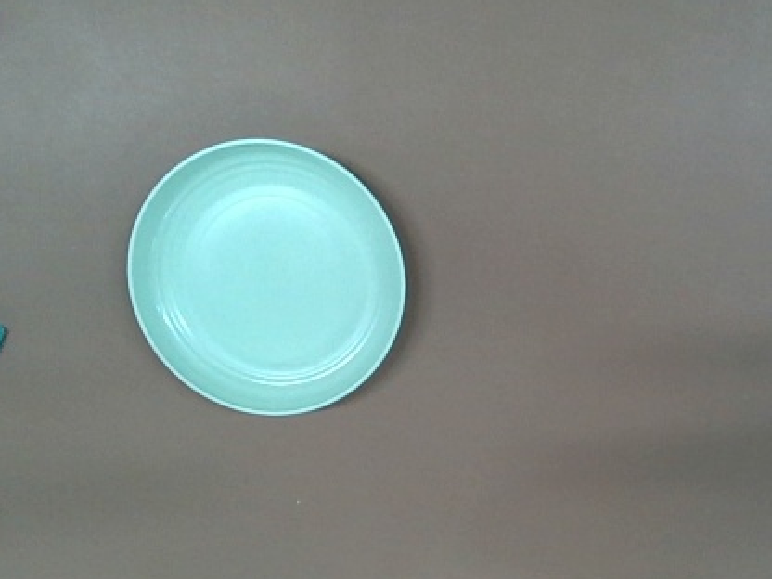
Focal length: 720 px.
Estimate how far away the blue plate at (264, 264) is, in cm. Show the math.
Physical size ≈ 19.7 cm
Edge pixels: (128, 277), (403, 277)
Size in the image = 403 - 128 = 275 px
Depth = focal length · physical size / size in the image = 720 · 19.7 / 275 = 51.6 cm
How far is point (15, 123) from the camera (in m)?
0.51
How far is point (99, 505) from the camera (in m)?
0.59
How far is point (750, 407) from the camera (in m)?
0.57
